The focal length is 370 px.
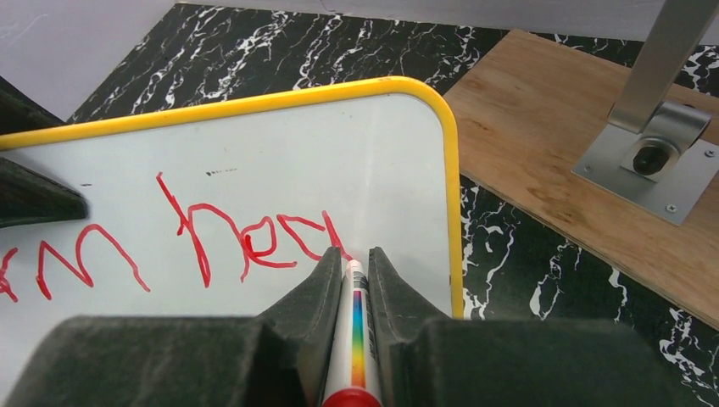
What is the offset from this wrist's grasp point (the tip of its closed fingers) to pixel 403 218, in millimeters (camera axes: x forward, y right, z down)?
(20, 22, -14)

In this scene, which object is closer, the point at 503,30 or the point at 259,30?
the point at 503,30

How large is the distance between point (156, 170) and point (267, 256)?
66 millimetres

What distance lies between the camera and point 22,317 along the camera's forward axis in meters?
0.213

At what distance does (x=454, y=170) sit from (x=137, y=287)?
0.593ft

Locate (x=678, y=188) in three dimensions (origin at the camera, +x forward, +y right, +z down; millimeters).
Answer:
(332, 291, -17)

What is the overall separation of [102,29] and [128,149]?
26.82 inches

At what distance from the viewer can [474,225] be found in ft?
1.226

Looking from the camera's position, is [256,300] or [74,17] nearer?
[256,300]

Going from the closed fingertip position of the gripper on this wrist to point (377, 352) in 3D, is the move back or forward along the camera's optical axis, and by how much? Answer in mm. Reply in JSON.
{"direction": "back", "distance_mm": 67}

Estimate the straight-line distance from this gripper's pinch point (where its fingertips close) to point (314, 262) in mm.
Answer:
42

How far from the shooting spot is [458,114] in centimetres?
43.3

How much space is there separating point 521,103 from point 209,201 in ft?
1.235

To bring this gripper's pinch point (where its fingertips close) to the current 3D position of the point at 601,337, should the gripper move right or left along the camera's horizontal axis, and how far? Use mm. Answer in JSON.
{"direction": "right", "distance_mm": 24}

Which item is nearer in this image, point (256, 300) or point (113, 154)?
point (113, 154)

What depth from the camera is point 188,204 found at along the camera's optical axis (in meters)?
0.177

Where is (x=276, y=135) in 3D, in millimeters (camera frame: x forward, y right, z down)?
(160, -36, -32)

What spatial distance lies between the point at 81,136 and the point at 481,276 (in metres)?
0.317

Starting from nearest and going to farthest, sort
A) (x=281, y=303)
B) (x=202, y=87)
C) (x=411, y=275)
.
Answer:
(x=281, y=303) < (x=411, y=275) < (x=202, y=87)

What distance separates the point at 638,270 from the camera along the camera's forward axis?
0.312m

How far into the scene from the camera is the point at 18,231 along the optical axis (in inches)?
7.54

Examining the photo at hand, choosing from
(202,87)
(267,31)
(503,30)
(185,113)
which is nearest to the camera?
(185,113)

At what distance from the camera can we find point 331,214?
17.3 centimetres

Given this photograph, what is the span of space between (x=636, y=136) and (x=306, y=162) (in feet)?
1.198

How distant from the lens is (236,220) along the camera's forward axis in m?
0.180

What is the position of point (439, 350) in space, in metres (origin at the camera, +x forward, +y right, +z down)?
(0.034, 0.007, 0.013)

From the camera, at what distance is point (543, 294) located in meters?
0.327
